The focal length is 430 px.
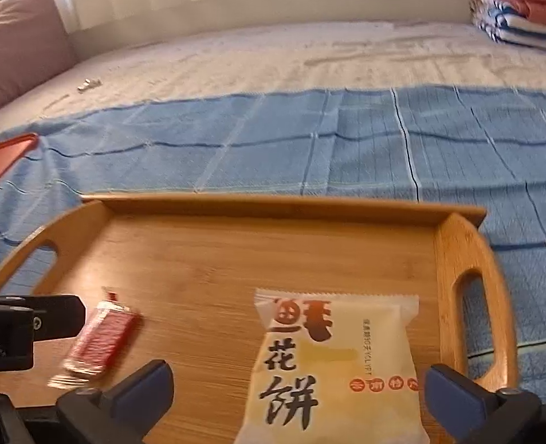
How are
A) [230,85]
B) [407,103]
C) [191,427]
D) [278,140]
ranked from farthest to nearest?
[230,85] → [407,103] → [278,140] → [191,427]

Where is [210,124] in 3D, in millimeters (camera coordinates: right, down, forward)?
(-89, -139, 596)

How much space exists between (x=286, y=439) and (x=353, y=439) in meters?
0.029

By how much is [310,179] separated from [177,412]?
0.268 meters

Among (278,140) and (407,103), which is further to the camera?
(407,103)

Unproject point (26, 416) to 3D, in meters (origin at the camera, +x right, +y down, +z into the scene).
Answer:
(-0.056, 0.041, 0.077)

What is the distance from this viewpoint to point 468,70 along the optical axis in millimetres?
743

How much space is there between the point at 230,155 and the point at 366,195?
0.184 metres

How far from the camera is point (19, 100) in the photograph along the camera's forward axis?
121.6 centimetres

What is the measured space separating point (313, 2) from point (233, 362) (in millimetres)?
1398

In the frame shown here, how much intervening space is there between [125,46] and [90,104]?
0.821m

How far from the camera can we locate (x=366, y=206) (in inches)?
13.19

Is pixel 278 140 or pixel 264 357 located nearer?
pixel 264 357

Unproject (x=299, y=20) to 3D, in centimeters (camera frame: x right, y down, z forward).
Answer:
(8.3, -71.0, 139.2)

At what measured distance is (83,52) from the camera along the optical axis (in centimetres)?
156.7

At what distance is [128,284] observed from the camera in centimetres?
31.4

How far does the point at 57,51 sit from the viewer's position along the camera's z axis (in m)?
1.429

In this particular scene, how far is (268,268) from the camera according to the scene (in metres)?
0.308

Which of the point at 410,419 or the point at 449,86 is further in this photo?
the point at 449,86

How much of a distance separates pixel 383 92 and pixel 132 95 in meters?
0.515

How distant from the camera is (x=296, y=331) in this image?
0.708 ft

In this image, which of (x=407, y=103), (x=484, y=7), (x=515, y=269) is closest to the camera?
(x=515, y=269)

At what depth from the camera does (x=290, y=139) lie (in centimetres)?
50.7
